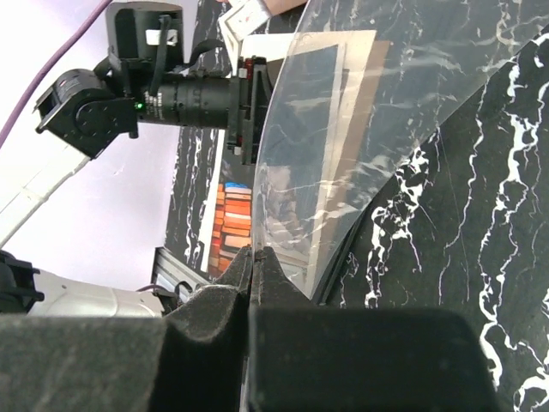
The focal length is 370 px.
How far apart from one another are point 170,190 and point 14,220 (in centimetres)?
52.5

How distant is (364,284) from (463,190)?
0.163m

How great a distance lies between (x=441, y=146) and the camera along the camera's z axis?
1.309 ft

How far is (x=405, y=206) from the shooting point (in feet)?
1.401

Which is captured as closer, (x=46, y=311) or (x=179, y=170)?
(x=46, y=311)

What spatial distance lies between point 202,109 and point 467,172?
0.918 feet

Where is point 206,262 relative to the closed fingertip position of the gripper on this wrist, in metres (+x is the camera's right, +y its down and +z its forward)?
(-0.128, 0.093, 0.594)

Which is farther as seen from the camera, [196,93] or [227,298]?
[196,93]

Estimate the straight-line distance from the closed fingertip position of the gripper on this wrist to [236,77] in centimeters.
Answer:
26.6

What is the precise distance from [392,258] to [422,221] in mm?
57

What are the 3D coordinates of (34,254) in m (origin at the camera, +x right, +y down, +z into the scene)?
(-0.484, 0.098, 0.743)

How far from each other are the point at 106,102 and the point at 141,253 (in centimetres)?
59.8

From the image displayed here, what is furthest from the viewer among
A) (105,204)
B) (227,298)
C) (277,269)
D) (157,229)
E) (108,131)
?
(157,229)

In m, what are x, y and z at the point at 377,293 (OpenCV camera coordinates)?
(0.124, 0.105, 0.447)

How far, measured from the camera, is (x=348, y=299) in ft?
1.570

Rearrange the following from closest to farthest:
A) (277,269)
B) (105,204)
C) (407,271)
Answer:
(277,269) → (407,271) → (105,204)

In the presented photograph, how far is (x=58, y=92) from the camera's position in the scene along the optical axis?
1.182 ft

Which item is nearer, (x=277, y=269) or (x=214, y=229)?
(x=277, y=269)

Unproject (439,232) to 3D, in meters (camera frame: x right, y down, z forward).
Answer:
(0.176, 0.028, 0.394)

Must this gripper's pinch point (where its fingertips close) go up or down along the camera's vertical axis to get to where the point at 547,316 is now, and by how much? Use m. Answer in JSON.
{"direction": "down", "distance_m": 0.076}

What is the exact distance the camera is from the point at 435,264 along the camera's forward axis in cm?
39.5

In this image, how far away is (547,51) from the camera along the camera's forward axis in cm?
33.0

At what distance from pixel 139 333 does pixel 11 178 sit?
0.409 m

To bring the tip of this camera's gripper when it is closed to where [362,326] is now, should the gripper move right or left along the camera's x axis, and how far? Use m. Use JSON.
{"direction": "right", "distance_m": 0.016}

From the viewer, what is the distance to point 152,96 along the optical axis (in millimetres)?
382

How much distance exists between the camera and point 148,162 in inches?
33.51

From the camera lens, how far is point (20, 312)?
0.405 m
